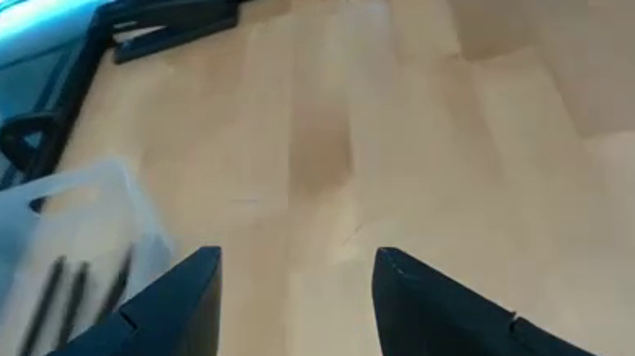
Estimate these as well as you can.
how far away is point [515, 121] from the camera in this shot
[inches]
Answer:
14.3
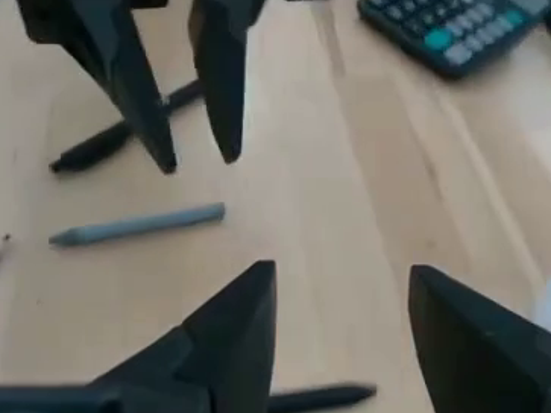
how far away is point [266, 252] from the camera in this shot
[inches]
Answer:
10.4
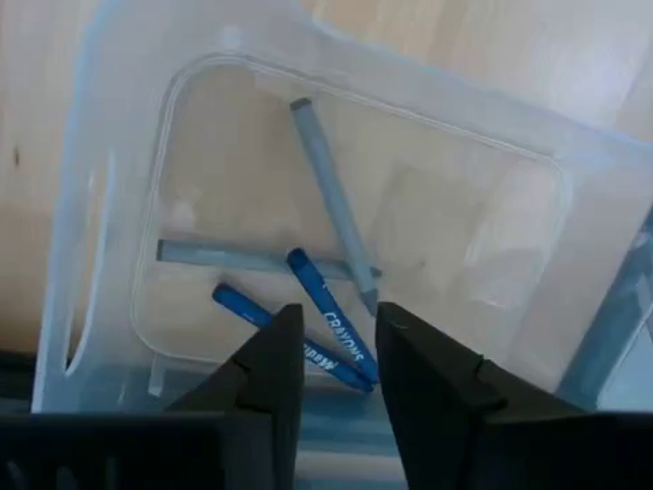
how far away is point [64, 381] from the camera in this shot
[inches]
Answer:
6.4
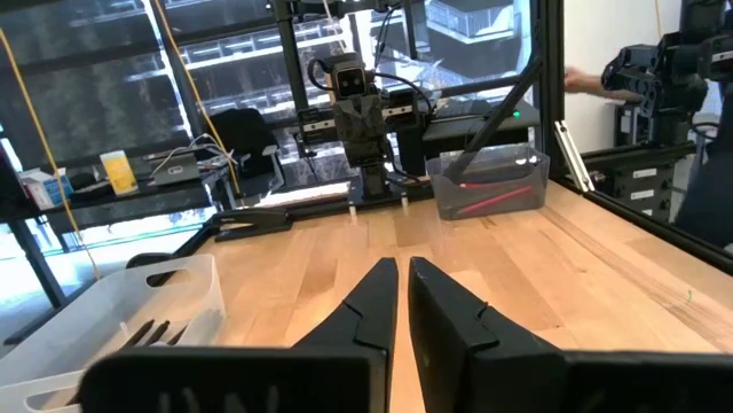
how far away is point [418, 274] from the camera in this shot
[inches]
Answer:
3.5
